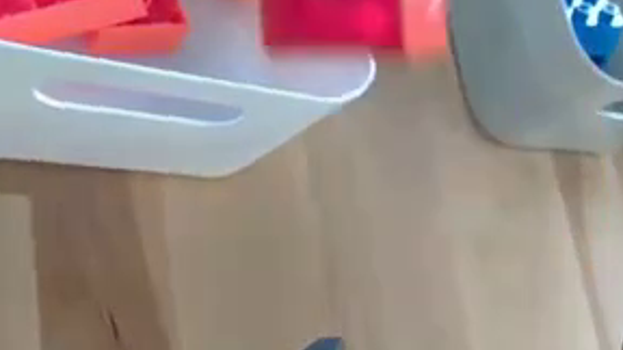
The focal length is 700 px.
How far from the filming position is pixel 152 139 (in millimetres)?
239

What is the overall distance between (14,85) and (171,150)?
0.06m

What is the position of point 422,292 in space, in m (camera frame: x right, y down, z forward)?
(0.050, 0.052, 0.305)

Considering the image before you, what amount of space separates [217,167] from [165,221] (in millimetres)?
28

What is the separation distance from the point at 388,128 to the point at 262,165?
71 millimetres

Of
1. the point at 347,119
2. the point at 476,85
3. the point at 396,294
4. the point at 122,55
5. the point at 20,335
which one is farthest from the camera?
the point at 476,85

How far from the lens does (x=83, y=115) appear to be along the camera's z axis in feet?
0.71

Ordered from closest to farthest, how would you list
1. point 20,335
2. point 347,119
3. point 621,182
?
1. point 20,335
2. point 347,119
3. point 621,182

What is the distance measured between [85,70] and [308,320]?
5.12 inches

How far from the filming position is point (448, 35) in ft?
1.25

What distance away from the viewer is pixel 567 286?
35.0cm

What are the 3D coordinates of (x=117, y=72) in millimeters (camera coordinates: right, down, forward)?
(-49, -26, 193)

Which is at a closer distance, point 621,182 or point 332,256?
point 332,256

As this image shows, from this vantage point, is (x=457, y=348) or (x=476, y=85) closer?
(x=457, y=348)

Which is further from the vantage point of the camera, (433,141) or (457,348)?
(433,141)

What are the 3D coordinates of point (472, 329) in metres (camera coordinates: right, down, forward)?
(0.074, 0.071, 0.311)

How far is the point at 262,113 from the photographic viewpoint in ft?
0.75

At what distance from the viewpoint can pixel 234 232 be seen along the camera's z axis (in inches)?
10.86

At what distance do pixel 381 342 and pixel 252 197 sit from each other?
79mm

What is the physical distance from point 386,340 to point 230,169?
0.09 m

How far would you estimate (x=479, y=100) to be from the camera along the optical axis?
35.9cm

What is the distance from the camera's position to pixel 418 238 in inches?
12.43

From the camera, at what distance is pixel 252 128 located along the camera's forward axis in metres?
0.24
